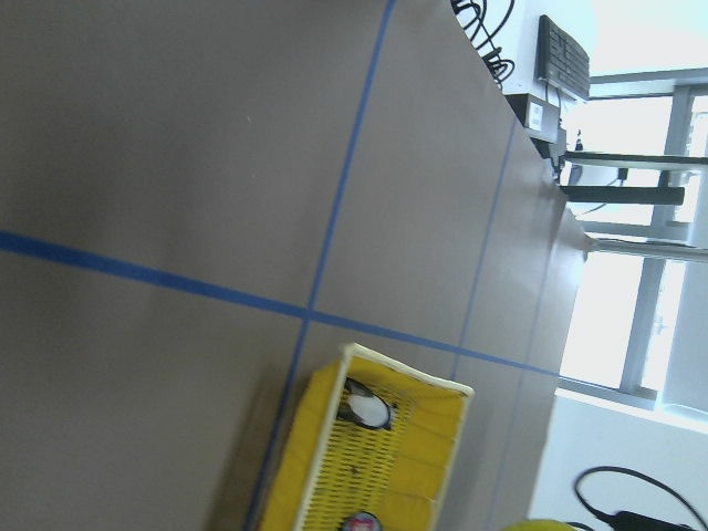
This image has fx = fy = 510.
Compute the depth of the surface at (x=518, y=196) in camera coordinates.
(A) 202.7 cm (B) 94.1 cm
B

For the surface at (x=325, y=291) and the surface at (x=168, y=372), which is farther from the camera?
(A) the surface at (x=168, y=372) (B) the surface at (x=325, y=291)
B

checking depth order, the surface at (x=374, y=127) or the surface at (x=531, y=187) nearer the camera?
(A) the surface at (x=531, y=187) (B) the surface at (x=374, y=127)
B

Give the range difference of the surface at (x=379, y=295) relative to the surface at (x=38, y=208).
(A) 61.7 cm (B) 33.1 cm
B

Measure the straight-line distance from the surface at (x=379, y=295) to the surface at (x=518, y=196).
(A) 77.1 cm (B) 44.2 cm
B

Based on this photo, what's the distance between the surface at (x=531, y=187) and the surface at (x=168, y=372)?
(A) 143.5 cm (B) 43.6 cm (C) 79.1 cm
C

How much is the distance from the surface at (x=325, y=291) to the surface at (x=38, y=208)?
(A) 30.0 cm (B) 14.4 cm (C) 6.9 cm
A

